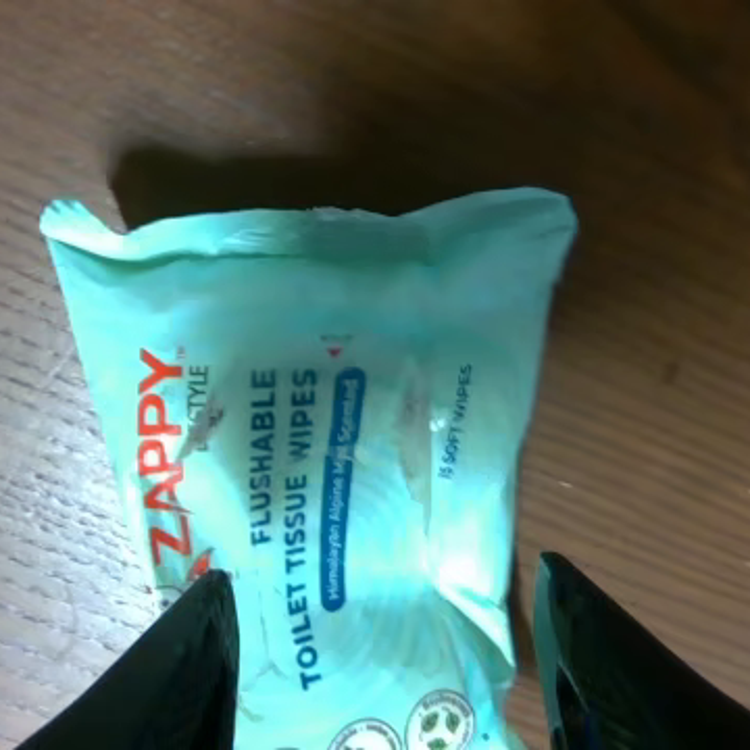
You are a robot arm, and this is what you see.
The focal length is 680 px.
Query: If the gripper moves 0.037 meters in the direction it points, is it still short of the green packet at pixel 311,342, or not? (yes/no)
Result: no
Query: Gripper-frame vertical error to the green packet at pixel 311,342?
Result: up: 0.034 meters
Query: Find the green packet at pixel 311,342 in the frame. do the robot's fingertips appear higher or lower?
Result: lower
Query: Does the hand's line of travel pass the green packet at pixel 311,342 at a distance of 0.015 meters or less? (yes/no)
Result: no
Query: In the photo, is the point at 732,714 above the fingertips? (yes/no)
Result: no
